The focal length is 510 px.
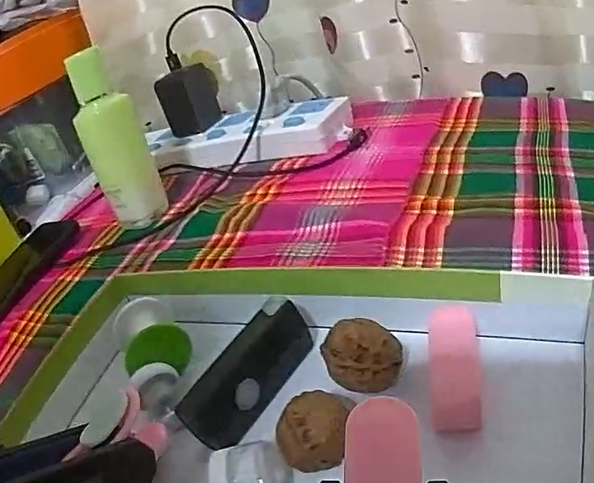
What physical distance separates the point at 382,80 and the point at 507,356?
39.5 centimetres

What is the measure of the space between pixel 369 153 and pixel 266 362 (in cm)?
23.6

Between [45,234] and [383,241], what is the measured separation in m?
0.325

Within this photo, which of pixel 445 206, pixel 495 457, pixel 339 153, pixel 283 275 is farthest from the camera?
pixel 339 153

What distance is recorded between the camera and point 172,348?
8.91 inches

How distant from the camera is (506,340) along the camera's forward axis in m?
0.193

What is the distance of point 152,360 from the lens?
0.221 m

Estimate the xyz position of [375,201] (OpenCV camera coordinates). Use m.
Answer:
(0.050, -0.026, 0.324)

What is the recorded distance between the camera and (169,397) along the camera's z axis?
0.213 metres

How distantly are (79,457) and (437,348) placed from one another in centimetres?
12.6

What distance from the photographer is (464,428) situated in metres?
0.158

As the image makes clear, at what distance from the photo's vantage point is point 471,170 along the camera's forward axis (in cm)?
33.0

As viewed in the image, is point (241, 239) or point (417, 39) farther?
point (417, 39)

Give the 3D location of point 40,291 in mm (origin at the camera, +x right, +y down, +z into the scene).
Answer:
(-211, 29, 379)

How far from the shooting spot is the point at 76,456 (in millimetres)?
147

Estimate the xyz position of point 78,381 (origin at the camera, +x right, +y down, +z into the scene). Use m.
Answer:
(-0.116, 0.066, 0.241)

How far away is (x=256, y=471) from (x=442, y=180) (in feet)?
0.785

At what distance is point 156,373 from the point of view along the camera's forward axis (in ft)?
0.686

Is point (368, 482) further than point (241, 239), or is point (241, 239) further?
point (241, 239)

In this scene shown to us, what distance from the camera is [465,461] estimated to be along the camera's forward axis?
0.154 meters

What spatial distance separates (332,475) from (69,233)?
348 mm

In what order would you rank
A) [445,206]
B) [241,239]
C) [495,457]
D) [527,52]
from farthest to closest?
[527,52] > [241,239] > [445,206] > [495,457]

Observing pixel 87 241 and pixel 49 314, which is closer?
pixel 49 314
